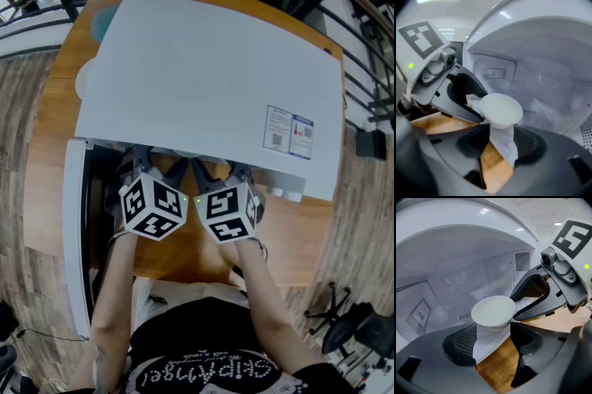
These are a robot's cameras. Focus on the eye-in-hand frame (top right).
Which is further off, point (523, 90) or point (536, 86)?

Point (523, 90)

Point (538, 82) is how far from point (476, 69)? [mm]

279 mm

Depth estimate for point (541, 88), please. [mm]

218 mm

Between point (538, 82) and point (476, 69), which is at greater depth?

Point (538, 82)

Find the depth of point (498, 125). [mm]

100 mm

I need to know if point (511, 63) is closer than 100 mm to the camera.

Nope

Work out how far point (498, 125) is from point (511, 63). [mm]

290 mm

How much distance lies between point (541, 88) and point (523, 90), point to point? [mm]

102 mm

